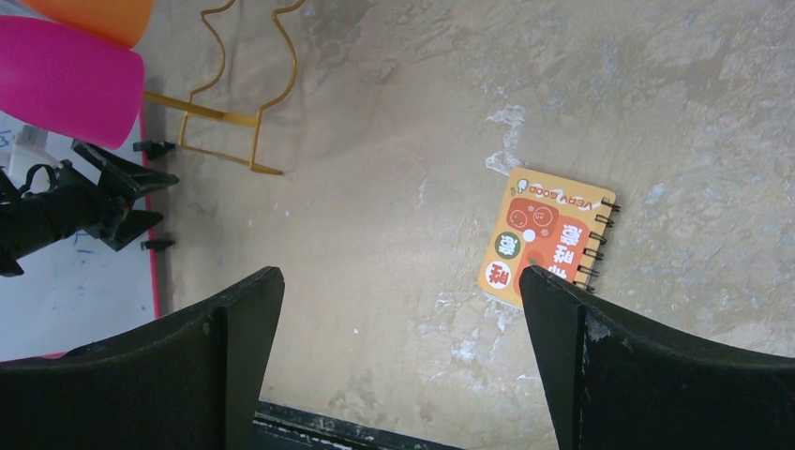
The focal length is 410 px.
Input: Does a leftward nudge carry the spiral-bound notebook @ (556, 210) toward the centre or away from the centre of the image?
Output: Toward the centre
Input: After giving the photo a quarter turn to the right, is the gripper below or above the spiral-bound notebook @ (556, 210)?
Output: Above
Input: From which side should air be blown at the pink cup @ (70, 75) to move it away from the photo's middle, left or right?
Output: Right
